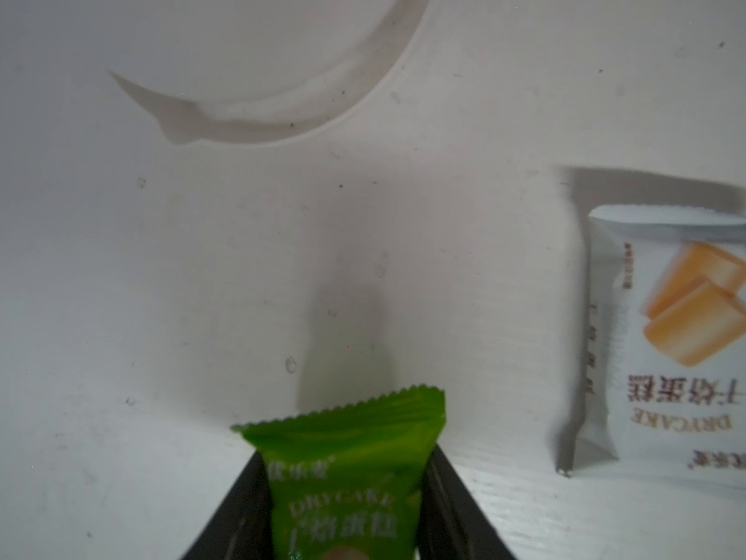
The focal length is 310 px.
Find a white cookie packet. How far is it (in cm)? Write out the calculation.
Location: (681, 337)
Edges: (665, 480), (688, 207)
Span in the image = √((688 − 665)² + (480 − 207)²) = 274 px
Real span ≈ 7.4 cm
Distance = focal length × real span ÷ span in the image = 310 × 7.4 ÷ 274 = 8.4 cm
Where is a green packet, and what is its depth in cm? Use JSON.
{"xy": [342, 504], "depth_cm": 7.2}
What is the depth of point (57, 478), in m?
0.122
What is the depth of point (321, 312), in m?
0.111
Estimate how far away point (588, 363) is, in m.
0.099
